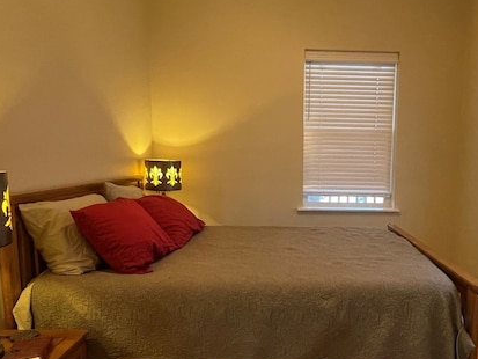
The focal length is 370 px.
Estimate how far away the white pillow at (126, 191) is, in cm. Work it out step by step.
Opposite edges: (103, 191), (143, 191)
True size ≈ 26.7 cm
Size in pixels = 143 - 103 = 40 px
Distance = focal length * true size / size in pixels = 370 * 26.7 / 40 = 247.0 cm
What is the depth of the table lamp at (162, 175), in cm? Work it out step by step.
Opposite edges: (144, 175), (181, 175)
True size ≈ 29.8 cm
Size in pixels = 181 - 144 = 37 px
Distance = focal length * true size / size in pixels = 370 * 29.8 / 37 = 298.0 cm
